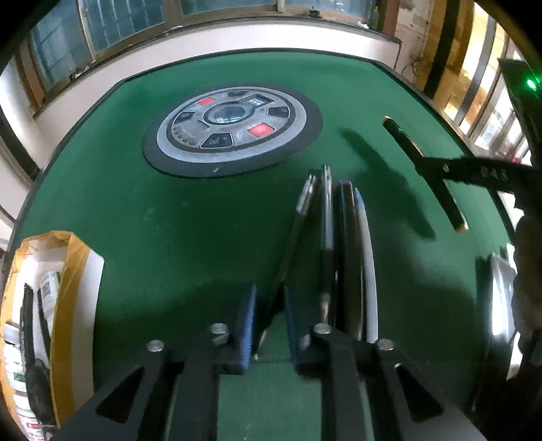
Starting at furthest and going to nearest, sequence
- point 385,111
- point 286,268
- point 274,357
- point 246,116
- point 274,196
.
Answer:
point 385,111 → point 246,116 → point 274,196 → point 286,268 → point 274,357

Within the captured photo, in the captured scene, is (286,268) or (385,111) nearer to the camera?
(286,268)

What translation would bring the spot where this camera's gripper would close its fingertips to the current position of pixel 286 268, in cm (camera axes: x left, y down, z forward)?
(-1.2, -1.2, 0.3)

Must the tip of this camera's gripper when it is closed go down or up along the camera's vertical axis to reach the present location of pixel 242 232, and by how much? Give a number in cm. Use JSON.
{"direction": "up", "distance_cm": 3.6}

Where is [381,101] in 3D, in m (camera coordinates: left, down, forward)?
(-0.196, -0.226, 0.265)

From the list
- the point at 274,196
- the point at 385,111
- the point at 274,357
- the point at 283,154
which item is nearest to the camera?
the point at 274,357

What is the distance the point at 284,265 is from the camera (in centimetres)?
13.4

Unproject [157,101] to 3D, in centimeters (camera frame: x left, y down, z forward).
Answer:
(19.5, -23.3, 27.6)

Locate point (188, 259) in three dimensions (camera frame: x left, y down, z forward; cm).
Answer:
(5.6, 1.8, 14.0)

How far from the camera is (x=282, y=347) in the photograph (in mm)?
112

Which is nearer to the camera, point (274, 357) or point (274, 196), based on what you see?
point (274, 357)

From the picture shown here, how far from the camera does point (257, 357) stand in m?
0.109

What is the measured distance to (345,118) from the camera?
226mm

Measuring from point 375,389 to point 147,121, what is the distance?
364 mm

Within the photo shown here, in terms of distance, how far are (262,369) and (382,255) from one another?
0.115 meters

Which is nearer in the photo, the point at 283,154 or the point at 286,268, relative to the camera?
the point at 286,268

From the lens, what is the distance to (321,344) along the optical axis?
69 millimetres

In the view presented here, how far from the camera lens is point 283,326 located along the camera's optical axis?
118 mm

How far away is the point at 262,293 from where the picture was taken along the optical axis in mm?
129

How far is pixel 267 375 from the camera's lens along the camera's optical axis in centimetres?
10.3

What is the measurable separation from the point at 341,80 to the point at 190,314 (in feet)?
1.426

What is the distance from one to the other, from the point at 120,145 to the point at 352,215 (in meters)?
0.301

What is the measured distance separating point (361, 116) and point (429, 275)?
0.219m

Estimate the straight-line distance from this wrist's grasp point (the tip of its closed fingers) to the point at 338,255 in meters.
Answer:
0.051

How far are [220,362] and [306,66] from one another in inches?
19.85

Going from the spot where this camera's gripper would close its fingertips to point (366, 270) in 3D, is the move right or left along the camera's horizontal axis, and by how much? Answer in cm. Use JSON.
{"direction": "right", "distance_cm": 6.4}

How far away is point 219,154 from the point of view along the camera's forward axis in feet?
0.624
